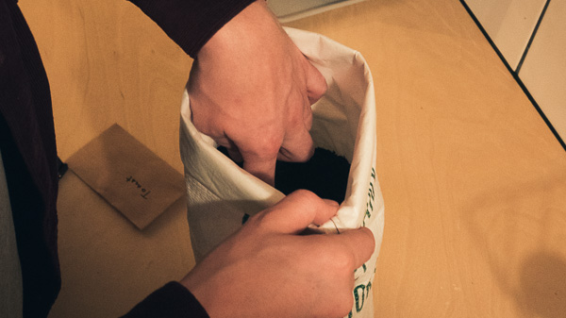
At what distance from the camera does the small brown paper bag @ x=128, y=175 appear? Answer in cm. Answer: 62
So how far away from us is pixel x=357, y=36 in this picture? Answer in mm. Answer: 665
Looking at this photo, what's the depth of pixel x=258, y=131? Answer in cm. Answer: 38
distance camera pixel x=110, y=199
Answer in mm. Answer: 602
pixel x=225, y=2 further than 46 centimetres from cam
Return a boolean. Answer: False
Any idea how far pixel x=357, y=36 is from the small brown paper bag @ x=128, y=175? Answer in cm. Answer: 28
